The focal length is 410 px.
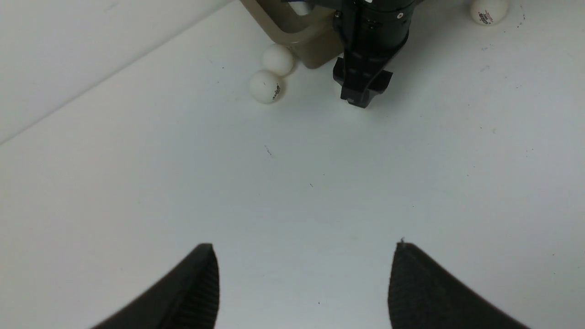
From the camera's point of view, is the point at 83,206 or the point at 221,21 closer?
the point at 83,206

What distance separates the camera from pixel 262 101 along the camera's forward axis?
508 mm

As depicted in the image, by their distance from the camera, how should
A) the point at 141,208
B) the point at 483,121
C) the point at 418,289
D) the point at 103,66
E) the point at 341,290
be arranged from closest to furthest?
the point at 418,289 < the point at 341,290 < the point at 483,121 < the point at 141,208 < the point at 103,66

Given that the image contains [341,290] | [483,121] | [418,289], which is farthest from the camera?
[483,121]

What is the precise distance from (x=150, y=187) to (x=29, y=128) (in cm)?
23.7

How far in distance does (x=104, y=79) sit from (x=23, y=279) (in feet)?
0.945

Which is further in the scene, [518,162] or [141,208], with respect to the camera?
[141,208]

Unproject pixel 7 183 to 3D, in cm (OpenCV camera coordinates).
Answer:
(-38.4, 1.9, 55.5)

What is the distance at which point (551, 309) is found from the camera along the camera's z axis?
0.356 meters

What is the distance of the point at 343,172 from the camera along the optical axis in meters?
0.454

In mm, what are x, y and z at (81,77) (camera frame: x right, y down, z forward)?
(-296, -129, 578)

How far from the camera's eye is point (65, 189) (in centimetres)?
52.9

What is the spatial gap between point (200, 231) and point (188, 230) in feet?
0.049

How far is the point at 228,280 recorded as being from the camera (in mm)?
429

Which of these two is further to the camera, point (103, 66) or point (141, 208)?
point (103, 66)

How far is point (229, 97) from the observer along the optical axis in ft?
1.760

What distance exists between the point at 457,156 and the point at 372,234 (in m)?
0.123

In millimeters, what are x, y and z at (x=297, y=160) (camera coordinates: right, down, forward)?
(4, -10, 473)

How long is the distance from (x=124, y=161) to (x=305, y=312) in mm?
300

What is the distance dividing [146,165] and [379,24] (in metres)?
0.332

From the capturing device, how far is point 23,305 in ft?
1.537

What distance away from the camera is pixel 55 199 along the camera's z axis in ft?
1.723

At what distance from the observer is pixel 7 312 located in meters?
0.469
